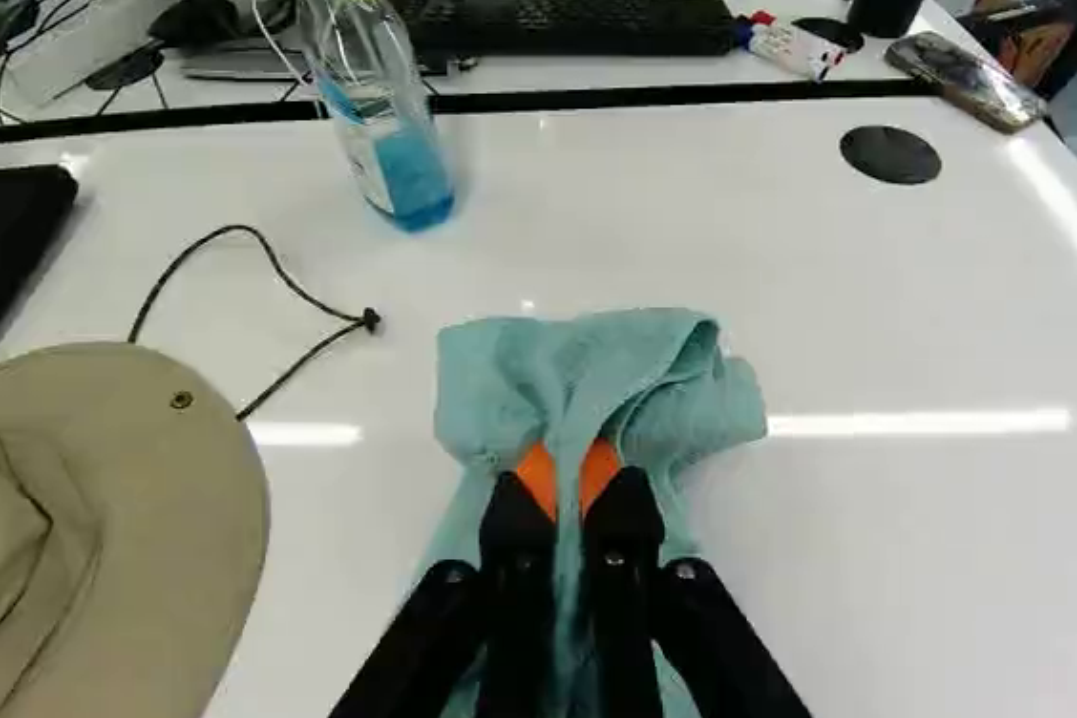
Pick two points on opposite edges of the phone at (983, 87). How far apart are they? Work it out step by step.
Real span ≈ 17.1 cm
Edge pixels: (901, 36), (1037, 121)
Span in pixels = √((1037 − 901)² + (121 − 36)²) = 160 px
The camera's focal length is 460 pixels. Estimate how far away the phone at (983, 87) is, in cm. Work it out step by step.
Depth = focal length × real span ÷ span in pixels = 460 × 17.1 ÷ 160 = 49.2 cm
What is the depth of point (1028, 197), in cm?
39.7
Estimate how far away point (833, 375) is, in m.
0.31
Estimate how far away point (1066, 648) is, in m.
0.22
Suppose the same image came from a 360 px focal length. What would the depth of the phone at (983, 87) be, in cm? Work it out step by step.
Depth = focal length × real span ÷ span in pixels = 360 × 17.1 ÷ 160 = 38.5 cm
